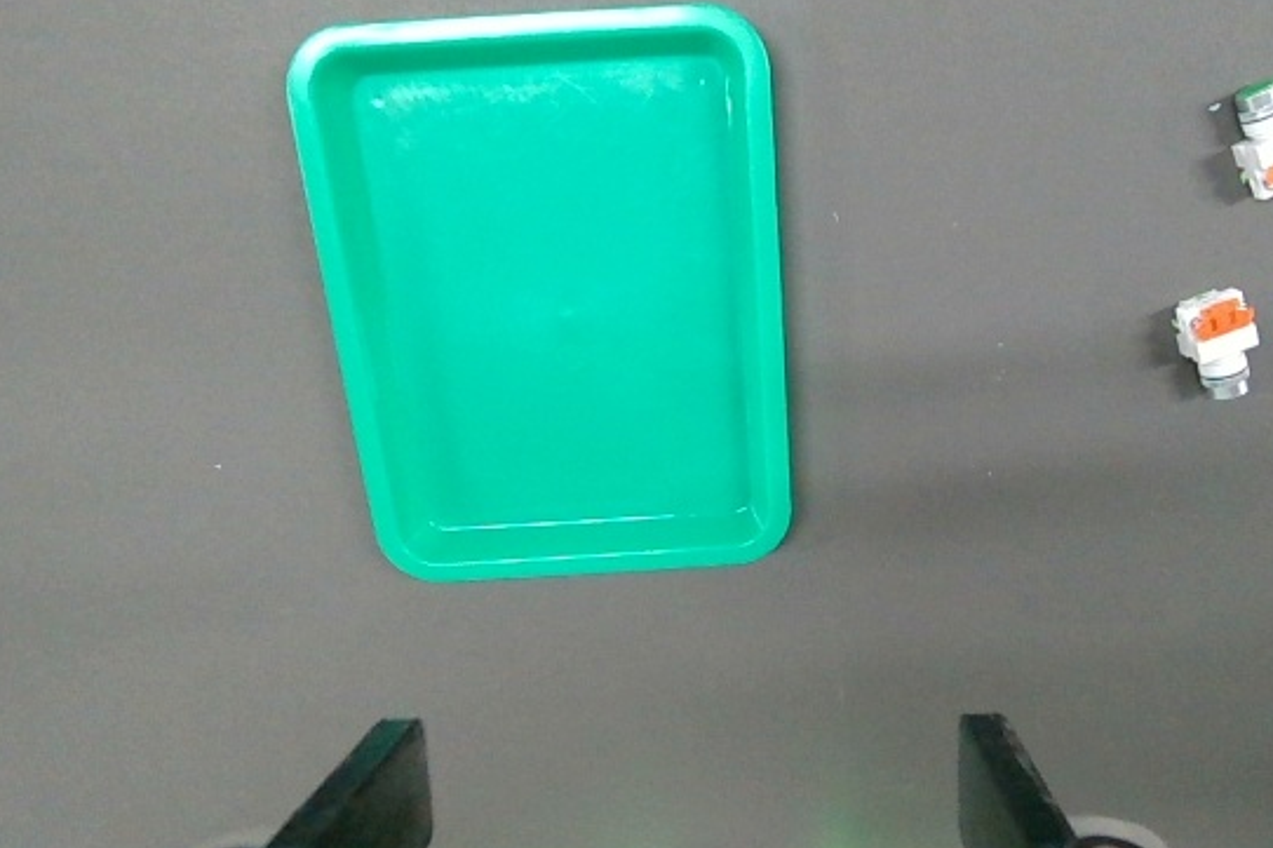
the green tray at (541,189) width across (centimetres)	26.0
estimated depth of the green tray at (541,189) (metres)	0.534
